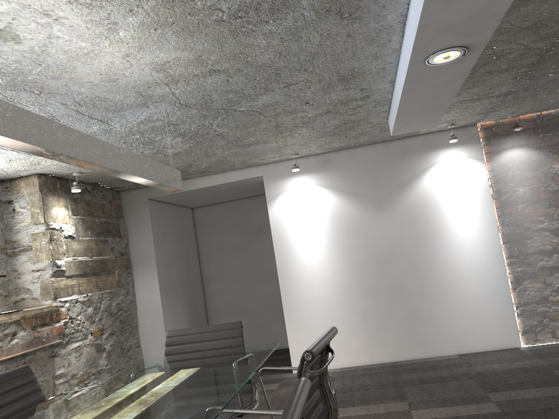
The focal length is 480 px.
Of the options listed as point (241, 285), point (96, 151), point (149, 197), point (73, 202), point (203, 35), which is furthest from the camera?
point (241, 285)

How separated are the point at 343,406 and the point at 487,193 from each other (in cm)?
247

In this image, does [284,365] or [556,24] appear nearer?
[556,24]

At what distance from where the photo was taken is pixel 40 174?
4.01 m

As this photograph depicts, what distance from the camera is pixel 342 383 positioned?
13.9ft

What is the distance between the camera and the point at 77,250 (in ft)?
14.1

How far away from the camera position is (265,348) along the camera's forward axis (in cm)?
252

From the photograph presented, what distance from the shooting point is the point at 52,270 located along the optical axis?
3.93 m

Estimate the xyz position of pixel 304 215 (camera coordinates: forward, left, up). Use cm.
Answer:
(495, -26, -6)

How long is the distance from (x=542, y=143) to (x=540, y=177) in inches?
10.1

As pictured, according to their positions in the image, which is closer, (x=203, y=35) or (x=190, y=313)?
(x=203, y=35)

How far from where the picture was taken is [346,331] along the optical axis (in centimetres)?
479

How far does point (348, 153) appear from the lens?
4.91 metres

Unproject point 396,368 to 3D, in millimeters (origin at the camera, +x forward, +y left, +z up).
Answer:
(4438, -1073, -1459)

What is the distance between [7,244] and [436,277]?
3834 mm

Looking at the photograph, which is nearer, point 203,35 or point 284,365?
point 203,35

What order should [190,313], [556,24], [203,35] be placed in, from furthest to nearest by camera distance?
[190,313]
[556,24]
[203,35]

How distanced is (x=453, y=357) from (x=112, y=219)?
362 centimetres

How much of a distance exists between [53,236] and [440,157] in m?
3.60

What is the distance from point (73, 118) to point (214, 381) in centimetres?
178

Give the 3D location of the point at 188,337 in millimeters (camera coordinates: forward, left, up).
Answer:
(2811, 531, -747)

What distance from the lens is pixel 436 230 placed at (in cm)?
471

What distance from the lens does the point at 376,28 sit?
2267 mm
